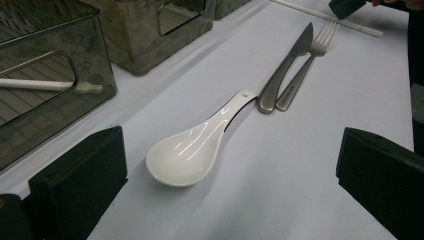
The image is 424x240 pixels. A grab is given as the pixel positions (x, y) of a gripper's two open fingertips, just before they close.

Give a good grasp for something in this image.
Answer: [[207, 108], [241, 132]]

